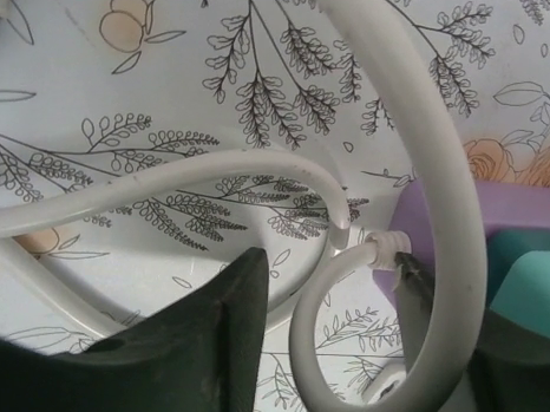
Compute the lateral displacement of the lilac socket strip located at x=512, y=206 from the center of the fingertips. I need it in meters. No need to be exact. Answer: 0.06m right
